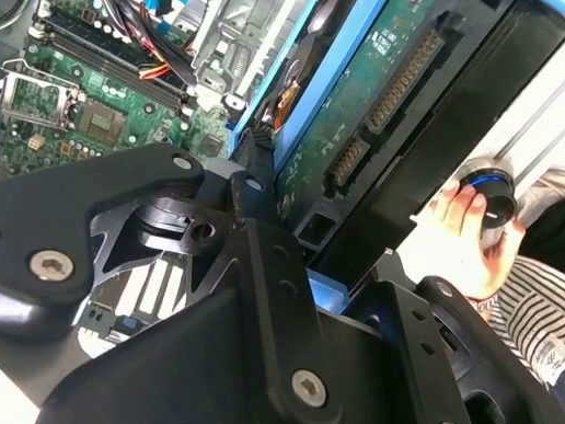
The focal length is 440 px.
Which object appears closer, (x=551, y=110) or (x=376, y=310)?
(x=376, y=310)

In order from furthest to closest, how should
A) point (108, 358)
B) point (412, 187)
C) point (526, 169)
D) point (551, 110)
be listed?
1. point (526, 169)
2. point (551, 110)
3. point (412, 187)
4. point (108, 358)

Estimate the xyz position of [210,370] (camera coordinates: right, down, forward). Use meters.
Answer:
(-0.011, 0.024, 0.065)

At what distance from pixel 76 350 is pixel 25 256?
16 mm

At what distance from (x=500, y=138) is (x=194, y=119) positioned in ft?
1.065

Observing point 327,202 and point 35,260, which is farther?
point 327,202

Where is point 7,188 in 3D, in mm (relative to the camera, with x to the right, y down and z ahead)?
(-47, -4, 71)

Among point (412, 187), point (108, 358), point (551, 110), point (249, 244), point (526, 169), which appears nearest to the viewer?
point (108, 358)

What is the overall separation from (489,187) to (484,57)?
0.402 meters

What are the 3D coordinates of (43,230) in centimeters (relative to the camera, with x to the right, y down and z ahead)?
(-3.8, 0.3, 6.8)

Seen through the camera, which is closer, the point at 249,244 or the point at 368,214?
the point at 249,244

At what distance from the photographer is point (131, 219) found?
0.104m

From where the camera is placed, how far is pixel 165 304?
47.6cm

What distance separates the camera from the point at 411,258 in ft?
1.804

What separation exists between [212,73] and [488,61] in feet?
0.686

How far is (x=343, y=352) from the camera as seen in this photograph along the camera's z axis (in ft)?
0.269

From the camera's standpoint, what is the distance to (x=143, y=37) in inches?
13.28

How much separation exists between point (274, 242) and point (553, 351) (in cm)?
74.9

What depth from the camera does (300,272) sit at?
86 mm

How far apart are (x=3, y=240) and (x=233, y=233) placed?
0.161 feet

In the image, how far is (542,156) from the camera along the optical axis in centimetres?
48.1

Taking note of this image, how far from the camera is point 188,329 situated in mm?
70

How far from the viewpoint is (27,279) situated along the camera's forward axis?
2.33 inches
